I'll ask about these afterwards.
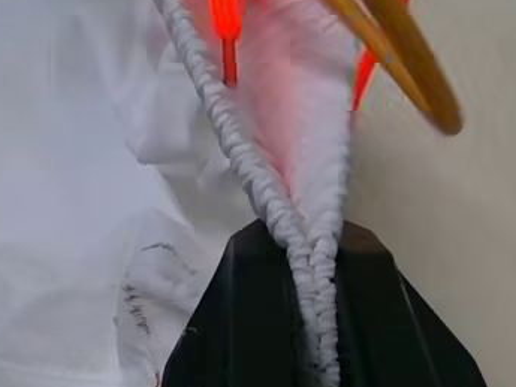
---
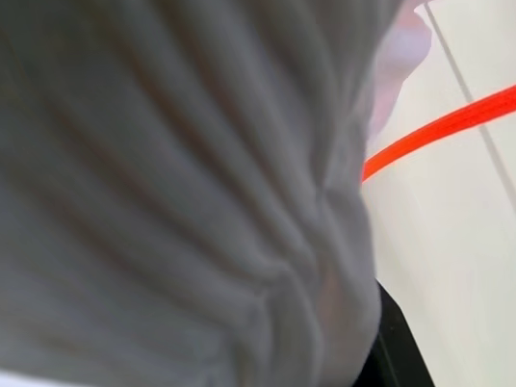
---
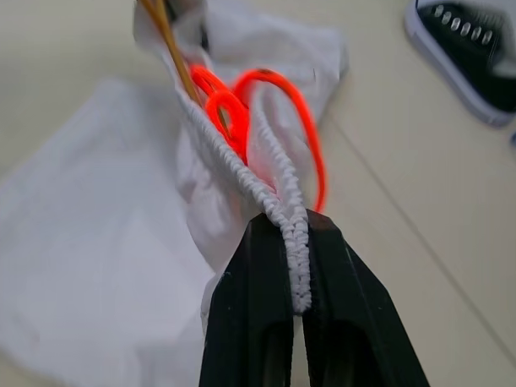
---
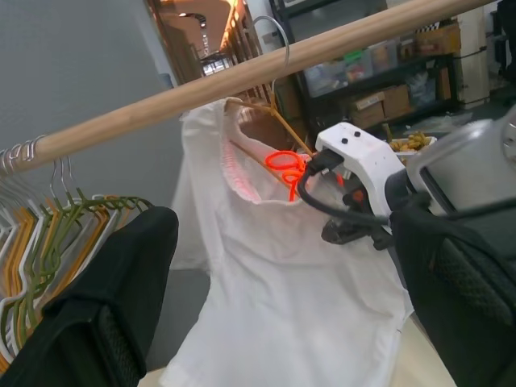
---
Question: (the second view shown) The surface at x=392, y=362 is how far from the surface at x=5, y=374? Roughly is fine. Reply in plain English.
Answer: Somewhere around 10 centimetres.

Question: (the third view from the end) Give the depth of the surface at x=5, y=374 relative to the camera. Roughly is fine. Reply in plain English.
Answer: Around 10 centimetres.

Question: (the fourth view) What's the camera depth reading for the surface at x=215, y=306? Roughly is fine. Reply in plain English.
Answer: 43 centimetres, roughly.

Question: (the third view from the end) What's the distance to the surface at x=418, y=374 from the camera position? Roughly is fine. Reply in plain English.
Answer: About 6 centimetres from the camera.

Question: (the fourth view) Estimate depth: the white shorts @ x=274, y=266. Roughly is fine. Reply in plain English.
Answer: That's 41 centimetres.

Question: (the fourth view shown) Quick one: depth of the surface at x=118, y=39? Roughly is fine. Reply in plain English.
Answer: I'd estimate 85 centimetres.

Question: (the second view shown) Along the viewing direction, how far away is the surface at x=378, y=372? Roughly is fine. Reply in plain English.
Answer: Roughly 6 centimetres from the viewpoint.

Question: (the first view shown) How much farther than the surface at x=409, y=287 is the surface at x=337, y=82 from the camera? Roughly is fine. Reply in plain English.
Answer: Around 2 centimetres deeper.

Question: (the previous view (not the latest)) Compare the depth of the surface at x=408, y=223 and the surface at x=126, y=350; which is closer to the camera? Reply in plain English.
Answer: The surface at x=126, y=350.

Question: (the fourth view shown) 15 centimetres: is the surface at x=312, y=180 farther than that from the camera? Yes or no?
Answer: yes

